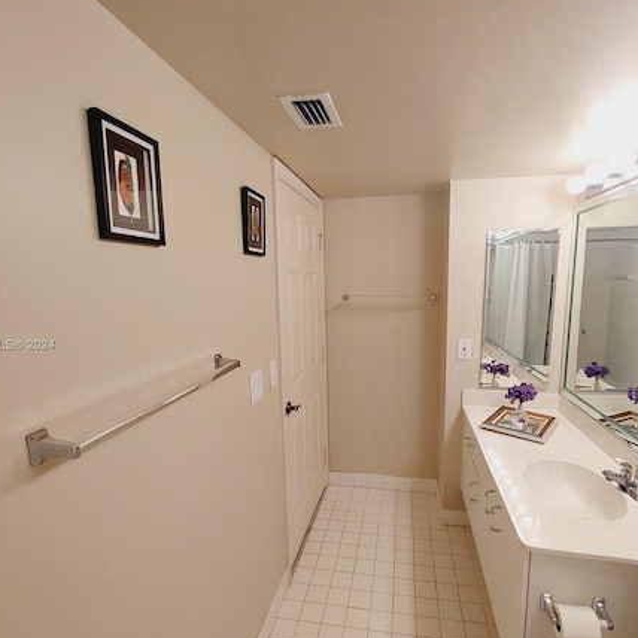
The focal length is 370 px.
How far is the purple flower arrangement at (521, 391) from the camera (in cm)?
197.3
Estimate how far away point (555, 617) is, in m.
1.12
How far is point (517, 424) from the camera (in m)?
1.91
